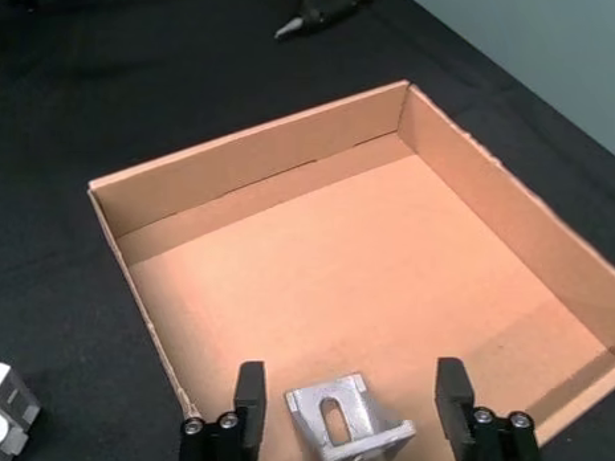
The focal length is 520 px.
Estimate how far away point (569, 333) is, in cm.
27.0
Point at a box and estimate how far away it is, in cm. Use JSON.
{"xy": [341, 237], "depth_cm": 29.6}
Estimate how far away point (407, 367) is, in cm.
24.9
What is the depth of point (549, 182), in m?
0.344
